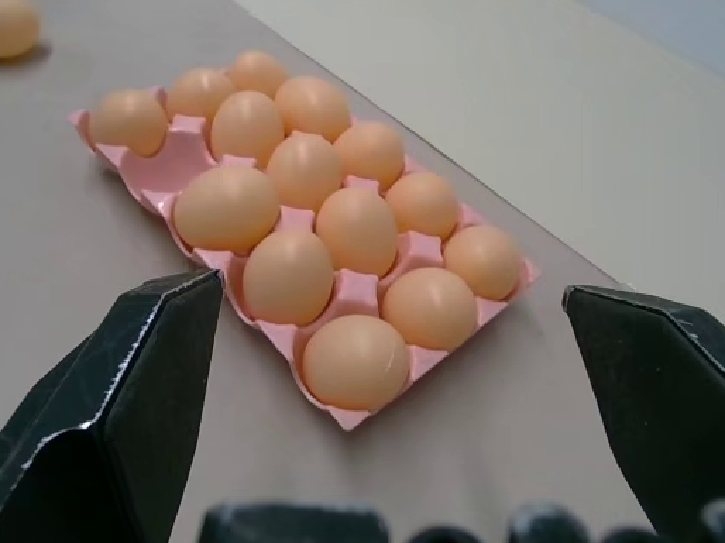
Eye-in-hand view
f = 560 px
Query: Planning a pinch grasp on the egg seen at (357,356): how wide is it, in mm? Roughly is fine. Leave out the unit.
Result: 41
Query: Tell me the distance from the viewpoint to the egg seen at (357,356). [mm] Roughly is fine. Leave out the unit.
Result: 208
